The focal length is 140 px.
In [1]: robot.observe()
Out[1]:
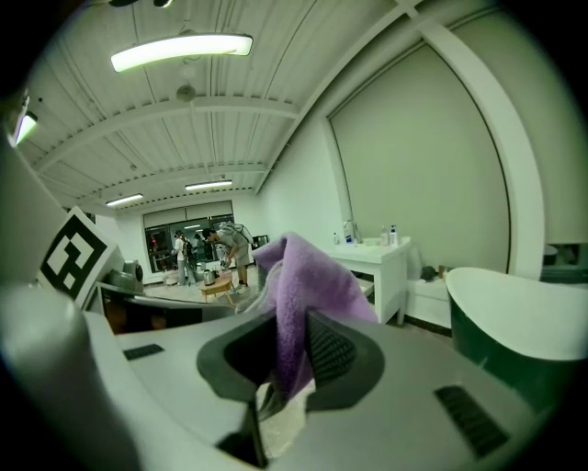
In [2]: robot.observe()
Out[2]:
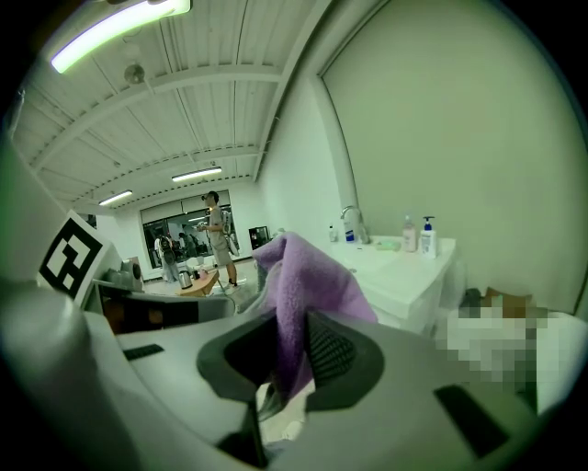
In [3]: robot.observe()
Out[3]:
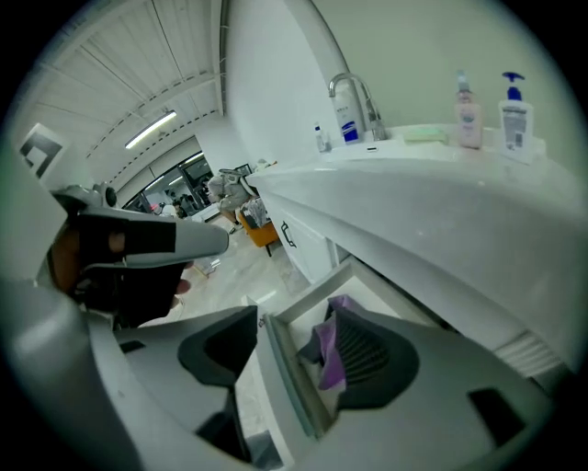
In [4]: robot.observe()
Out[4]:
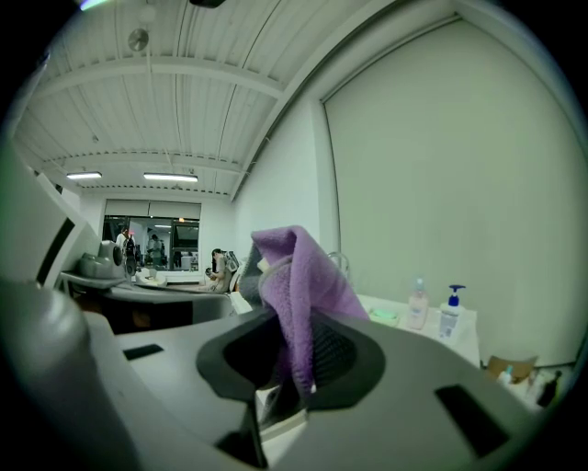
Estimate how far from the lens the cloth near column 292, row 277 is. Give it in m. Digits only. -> 0.10
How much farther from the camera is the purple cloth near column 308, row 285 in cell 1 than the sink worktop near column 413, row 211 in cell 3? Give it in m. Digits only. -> 0.05
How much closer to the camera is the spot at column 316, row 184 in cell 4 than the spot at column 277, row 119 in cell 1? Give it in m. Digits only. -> 0.98
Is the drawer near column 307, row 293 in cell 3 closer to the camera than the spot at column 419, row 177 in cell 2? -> yes
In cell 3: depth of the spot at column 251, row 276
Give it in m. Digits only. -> 1.26
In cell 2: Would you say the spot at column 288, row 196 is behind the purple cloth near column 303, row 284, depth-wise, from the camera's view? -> yes
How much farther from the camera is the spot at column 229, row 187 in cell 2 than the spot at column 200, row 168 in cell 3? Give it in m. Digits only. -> 0.73
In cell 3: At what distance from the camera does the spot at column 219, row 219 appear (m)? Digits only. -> 3.65
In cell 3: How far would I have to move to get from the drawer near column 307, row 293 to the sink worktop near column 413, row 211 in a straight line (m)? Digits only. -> 0.26
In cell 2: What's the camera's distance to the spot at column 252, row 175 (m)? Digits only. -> 4.28
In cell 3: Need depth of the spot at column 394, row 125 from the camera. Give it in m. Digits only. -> 0.37
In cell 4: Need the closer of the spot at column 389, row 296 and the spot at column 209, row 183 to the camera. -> spot at column 389, row 296
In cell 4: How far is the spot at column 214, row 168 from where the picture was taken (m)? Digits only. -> 2.43
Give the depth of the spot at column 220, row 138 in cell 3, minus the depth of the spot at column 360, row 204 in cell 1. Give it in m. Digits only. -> 1.53
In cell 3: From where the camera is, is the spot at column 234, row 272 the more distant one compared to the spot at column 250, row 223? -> yes
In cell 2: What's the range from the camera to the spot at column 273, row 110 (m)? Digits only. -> 1.60
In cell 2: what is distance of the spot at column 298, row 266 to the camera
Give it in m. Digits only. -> 0.11
